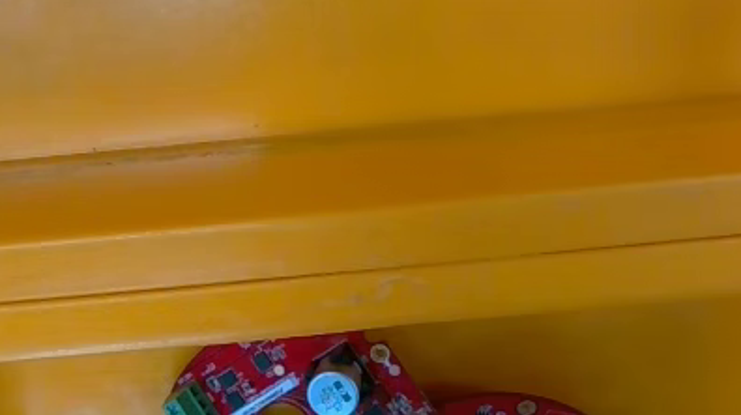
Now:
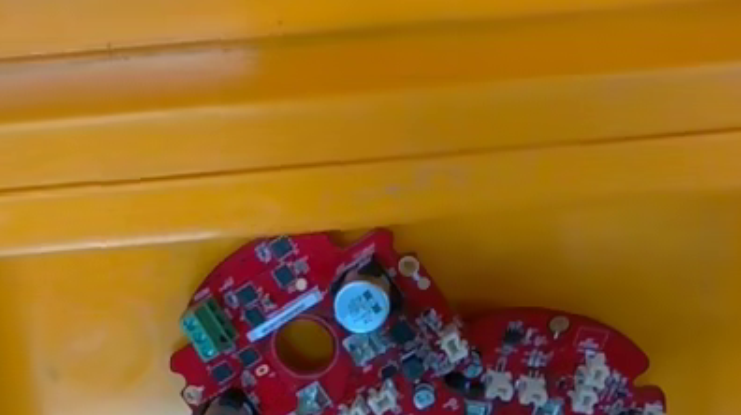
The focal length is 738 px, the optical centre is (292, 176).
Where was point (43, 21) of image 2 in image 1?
[35, 128]
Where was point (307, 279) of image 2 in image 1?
[284, 365]
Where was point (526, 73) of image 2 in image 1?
[470, 192]
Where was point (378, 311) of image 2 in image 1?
[349, 400]
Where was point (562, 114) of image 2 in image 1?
[503, 230]
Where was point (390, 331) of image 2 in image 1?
out of view
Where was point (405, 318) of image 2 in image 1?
[377, 403]
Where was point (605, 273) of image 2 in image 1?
[572, 356]
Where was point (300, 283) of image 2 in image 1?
[277, 369]
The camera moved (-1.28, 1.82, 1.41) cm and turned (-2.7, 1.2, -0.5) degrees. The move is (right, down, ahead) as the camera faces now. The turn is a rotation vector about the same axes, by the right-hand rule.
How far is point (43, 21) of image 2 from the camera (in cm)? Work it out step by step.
Same point in image 1: (35, 128)
Lens distortion: small
Corrected for the turn = (35, 128) rotated by (2.7, -1.2, 0.5) degrees = (17, 90)
Shift in y = 90 − 21 = 69 px
Pixels from centre = 90 − 176 = -86 px
Depth = (focal length × move down − pixels from centre × move ahead) / shift = (738 × 1.82 − (-86) × 1.41) / 69 = (1343.16 − (-121.26)) / 69 = 1464.42 / 69 = 21.2 cm
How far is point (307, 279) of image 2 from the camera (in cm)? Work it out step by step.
Same point in image 1: (284, 365)
Lens distortion: small
Corrected for the turn = (284, 365) rotated by (2.7, -1.2, 0.5) degrees = (267, 328)
Shift in y = 328 − 279 = 49 px
Pixels from centre = 328 − 176 = 152 px
Depth = (focal length × move down − pixels from centre × move ahead) / shift = (738 × 1.82 − 152 × 1.41) / 49 = (1343.16 − 214.32) / 49 = 1128.84 / 49 = 23.0 cm
